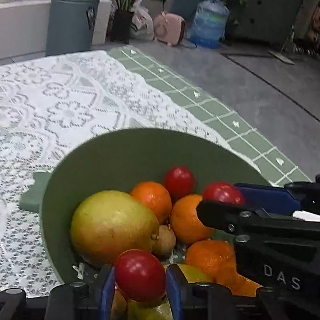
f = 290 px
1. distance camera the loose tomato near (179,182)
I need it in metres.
0.271 m
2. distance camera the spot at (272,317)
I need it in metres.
0.071 m
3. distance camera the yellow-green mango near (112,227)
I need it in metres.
0.204 m
